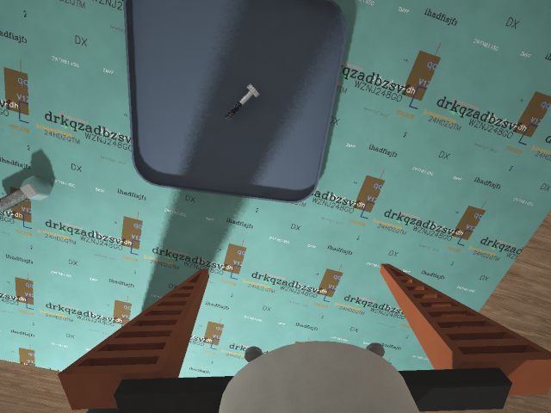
| Distance (the bolt near (243,101), the tray near (213,74)) | 5.4 centimetres |
| the bolt near (243,101) or point (161,253) in front | the bolt near (243,101) |
| the tray near (213,74)/point (549,315) closer to camera | the tray near (213,74) |
| point (346,328) depth | 54.5 centimetres |
| distance from point (346,328) to point (549,315) | 193.5 centimetres |
| distance from camera to point (192,120) | 40.2 centimetres |
| point (154,70) range from camera | 37.8 centimetres |
| point (161,253) to point (403,143) straight line | 43.3 centimetres |
